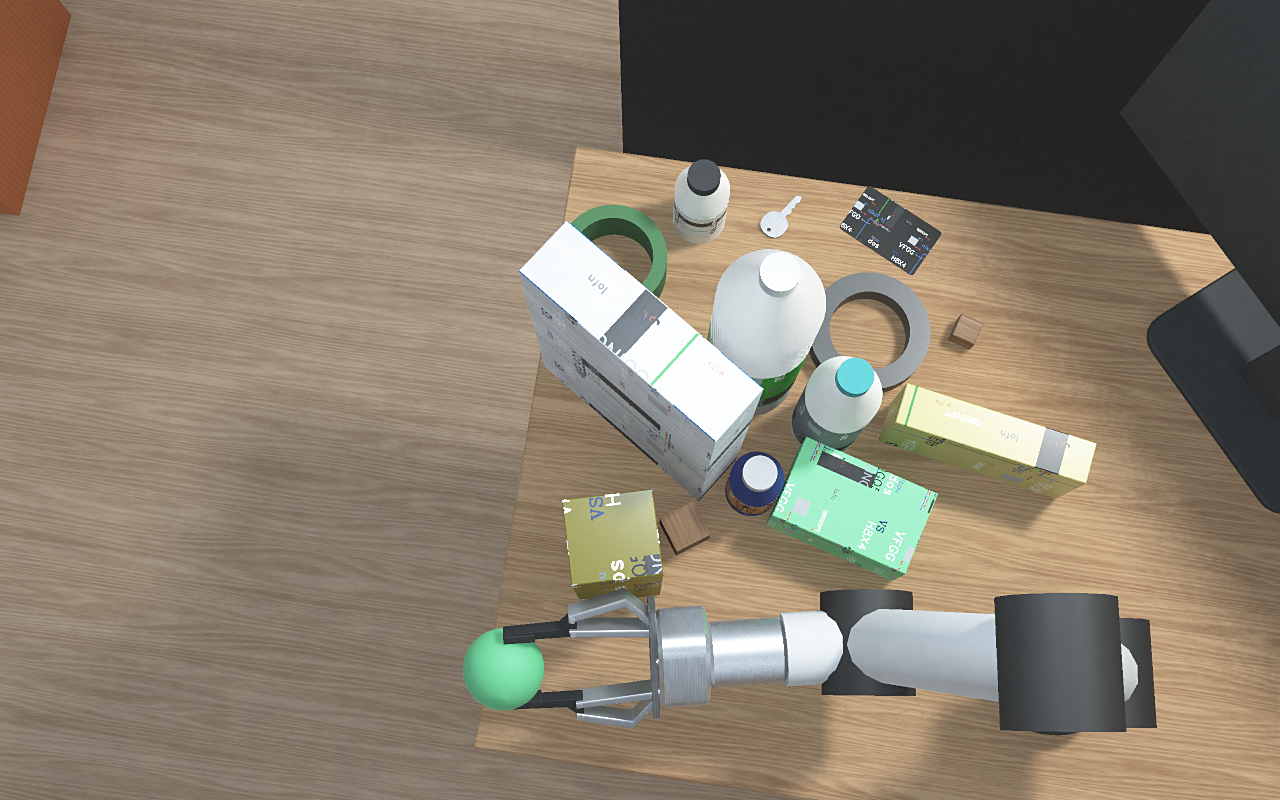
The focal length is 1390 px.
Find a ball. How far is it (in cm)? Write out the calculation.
Pixel: (502, 671)
Edges: (466, 655), (539, 687)
Span in the image = √((539 - 466)² + (687 - 655)²) = 80 px
Real span ≈ 6.4 cm
Depth = focal length × real span / span in the image = 1390 × 6.4 / 80 = 111.2 cm
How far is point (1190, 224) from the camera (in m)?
2.157
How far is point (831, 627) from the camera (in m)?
1.128
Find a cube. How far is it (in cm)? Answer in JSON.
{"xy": [965, 331], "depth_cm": 131.1}
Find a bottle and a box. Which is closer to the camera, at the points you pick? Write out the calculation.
Bottle: at (768, 319), depth ≈ 105.8 cm
Box: at (852, 509), depth ≈ 123.0 cm
Comparison: 105.8 < 123.0
Closer: bottle
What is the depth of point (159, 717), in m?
2.130
